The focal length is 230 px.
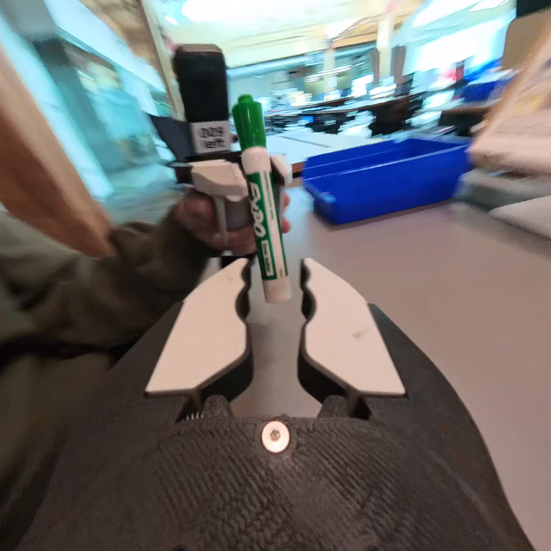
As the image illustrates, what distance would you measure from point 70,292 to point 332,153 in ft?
1.960

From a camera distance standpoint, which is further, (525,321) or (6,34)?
(6,34)

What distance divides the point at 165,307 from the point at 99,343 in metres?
0.090

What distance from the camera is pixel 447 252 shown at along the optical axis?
34.9 cm

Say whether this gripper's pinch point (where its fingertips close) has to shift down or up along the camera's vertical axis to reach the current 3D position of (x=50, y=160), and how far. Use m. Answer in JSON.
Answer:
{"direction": "up", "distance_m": 0.318}

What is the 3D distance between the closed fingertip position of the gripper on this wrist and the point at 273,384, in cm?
13.9

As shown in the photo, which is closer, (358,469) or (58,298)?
(358,469)

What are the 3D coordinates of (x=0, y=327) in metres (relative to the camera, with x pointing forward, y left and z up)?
(0.223, 0.266, -0.050)

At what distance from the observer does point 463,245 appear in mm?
359

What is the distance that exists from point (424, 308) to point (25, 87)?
1083 millimetres

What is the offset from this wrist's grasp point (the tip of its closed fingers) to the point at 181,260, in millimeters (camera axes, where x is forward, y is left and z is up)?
(144, 118, 11)

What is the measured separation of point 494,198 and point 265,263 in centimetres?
57.3

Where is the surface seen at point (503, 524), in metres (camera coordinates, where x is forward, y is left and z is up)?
(0.042, -0.041, -0.045)

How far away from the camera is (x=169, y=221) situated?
0.275m

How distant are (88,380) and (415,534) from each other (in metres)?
0.331

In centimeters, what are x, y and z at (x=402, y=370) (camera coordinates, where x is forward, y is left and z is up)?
(6.8, -3.7, -2.8)

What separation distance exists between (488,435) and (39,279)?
47.6cm

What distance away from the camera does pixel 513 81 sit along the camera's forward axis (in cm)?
34.7

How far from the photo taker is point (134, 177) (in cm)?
499.1

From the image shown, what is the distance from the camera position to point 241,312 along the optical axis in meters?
0.099

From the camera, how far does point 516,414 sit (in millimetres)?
177

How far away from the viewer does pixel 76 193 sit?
2.373 feet

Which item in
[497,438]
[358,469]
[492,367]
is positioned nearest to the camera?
[358,469]

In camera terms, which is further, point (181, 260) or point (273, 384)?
point (181, 260)

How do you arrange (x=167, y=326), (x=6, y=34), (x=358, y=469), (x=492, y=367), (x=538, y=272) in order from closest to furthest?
(x=358, y=469), (x=167, y=326), (x=492, y=367), (x=538, y=272), (x=6, y=34)

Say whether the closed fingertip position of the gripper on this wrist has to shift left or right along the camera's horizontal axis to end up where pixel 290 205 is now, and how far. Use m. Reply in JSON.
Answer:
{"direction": "right", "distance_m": 0.041}

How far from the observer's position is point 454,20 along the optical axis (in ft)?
14.289
